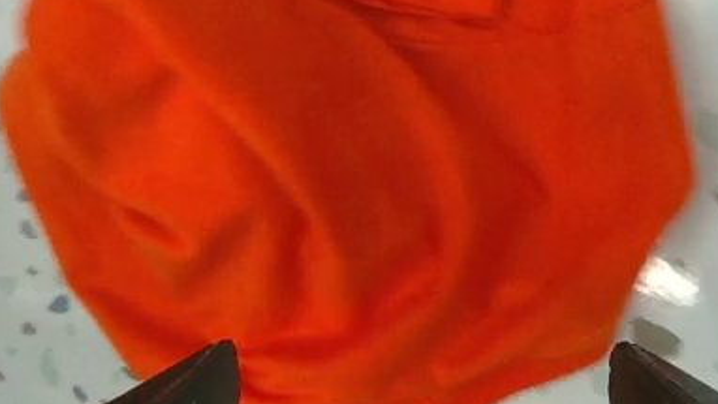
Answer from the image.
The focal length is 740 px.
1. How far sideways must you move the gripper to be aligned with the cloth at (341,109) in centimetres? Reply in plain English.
About 2.7 centimeters left.
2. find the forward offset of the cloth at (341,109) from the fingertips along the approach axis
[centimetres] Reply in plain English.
11.1 centimeters or so.
